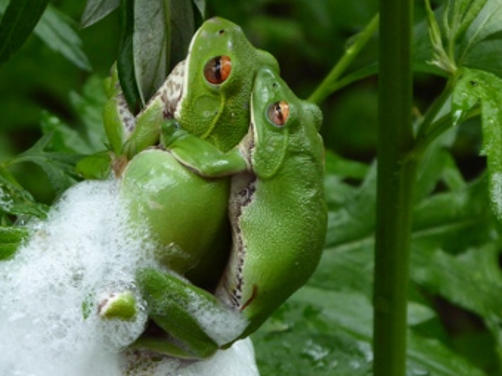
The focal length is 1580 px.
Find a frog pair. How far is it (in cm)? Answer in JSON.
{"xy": [214, 188], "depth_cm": 30.8}
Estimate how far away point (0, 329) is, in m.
0.32
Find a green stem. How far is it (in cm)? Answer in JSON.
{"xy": [344, 62], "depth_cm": 39.6}
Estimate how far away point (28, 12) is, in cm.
32.4
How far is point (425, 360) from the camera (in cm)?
43.3
